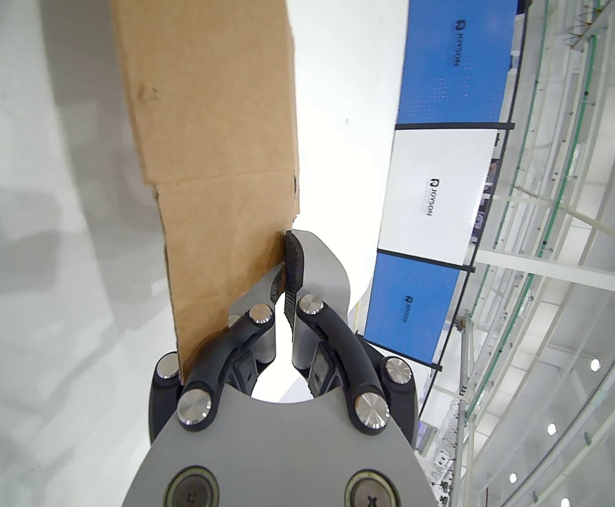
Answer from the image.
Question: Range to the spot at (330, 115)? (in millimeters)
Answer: About 231 mm.

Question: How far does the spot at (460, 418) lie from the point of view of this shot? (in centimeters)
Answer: The camera is 513.5 cm from the spot at (460, 418).

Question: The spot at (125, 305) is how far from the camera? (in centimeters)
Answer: The camera is 10.4 cm from the spot at (125, 305).

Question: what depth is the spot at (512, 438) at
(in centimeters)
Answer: That's 482.2 cm.

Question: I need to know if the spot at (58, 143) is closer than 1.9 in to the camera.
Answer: No

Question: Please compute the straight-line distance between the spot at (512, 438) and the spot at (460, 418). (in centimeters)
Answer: 108.6 cm

